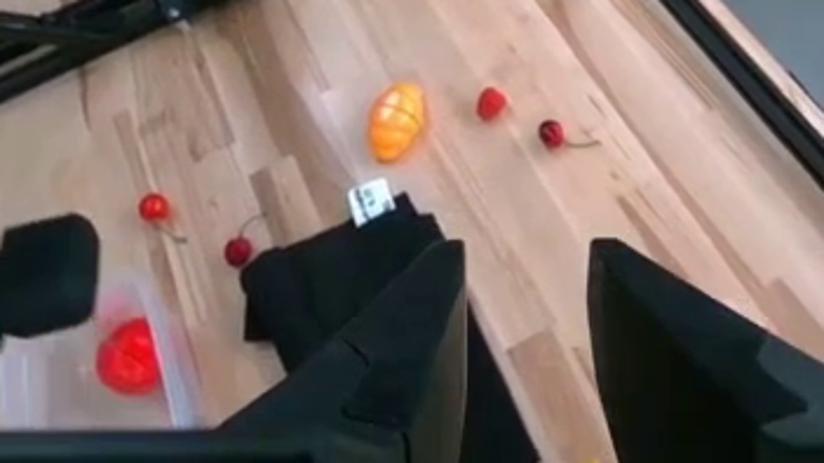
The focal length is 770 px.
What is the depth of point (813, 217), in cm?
57.6
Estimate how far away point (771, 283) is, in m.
0.557
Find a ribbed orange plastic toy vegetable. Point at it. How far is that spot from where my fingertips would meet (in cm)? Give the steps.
Where the fingertips would meet: pixel (536, 271), depth: about 10.9 cm
Ribbed orange plastic toy vegetable: pixel (397, 113), depth: about 65.8 cm
Forward = object depth - fingertip depth = 65.8 - 10.9 = 54.9 cm
Right of the fingertips: about -6.6 cm
Down from the fingertips: about -4.2 cm
Distance = sqrt(forward^2 + right^2 + down^2) = sqrt(54.9^2 + (-6.6)^2 + (-4.2)^2) = 55.5 cm
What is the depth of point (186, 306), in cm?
62.5
